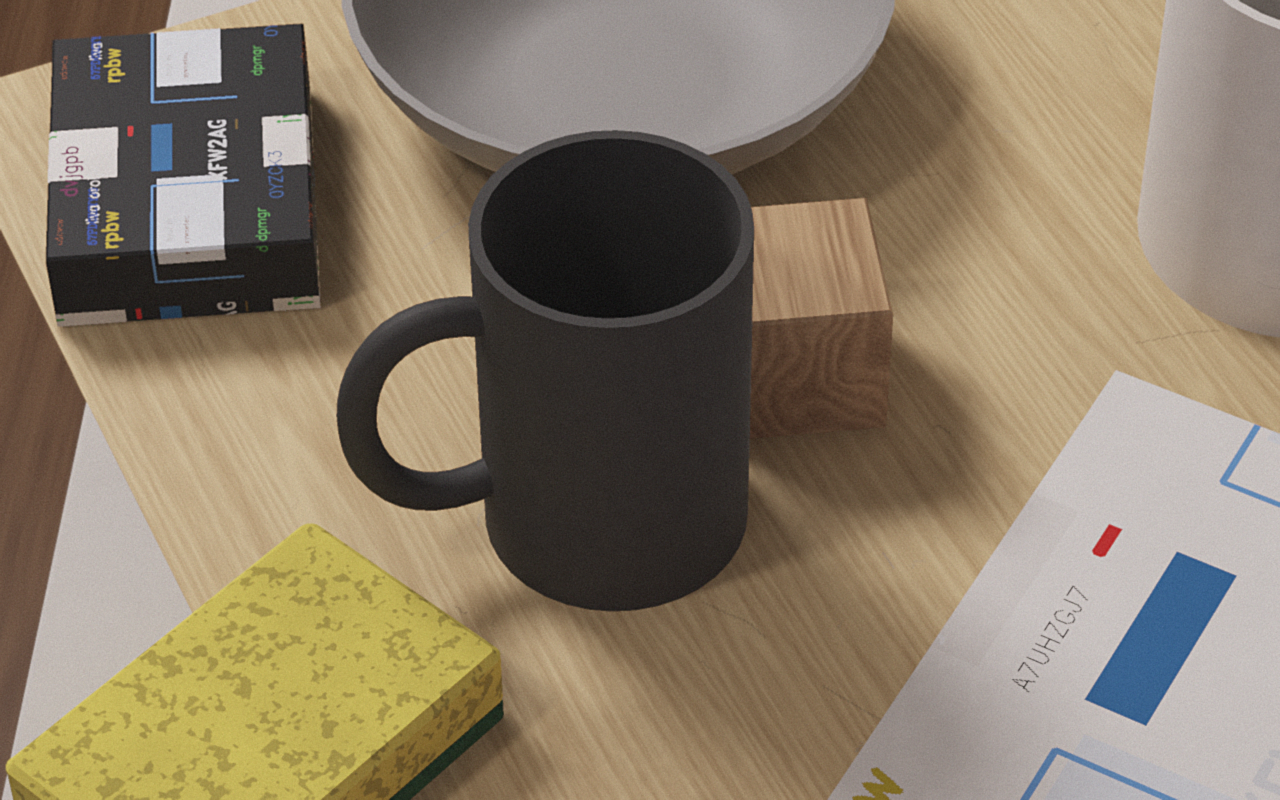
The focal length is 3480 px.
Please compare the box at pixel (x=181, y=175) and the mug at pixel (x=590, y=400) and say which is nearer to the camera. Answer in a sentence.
The mug is in front.
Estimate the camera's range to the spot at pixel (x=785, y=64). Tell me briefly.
101.5 cm from the camera.
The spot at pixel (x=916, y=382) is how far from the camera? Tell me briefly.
About 93.6 cm.
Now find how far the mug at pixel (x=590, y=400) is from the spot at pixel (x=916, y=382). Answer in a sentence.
The distance is about 14.0 cm.
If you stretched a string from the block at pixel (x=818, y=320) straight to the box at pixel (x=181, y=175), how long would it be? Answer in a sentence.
It comes to 18.8 cm.
